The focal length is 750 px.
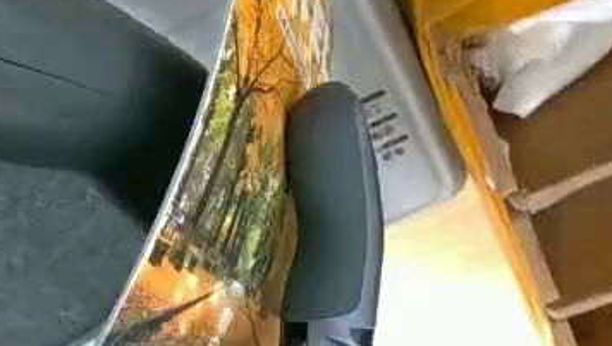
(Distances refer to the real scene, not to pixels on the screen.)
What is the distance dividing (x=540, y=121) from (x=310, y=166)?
0.055 m

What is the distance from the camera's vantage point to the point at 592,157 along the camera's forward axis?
0.477 feet

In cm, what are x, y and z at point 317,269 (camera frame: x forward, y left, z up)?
(12.8, -0.2, -1.7)

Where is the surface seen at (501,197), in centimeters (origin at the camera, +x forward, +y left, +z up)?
(14.8, -3.8, -0.5)

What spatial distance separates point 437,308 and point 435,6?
16.8 centimetres

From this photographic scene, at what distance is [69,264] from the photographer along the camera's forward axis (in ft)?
4.354

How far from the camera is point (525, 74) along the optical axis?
0.156m

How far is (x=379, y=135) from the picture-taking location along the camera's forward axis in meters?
0.198

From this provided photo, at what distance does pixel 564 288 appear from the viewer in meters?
0.155

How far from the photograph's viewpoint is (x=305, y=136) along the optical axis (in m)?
0.132

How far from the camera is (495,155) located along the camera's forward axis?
0.145 meters

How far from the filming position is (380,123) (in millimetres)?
195

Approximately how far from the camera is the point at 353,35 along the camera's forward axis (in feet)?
0.586

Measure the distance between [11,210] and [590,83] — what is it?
120.6 cm

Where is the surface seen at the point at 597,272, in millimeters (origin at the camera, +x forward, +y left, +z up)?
(154, -60, -21)
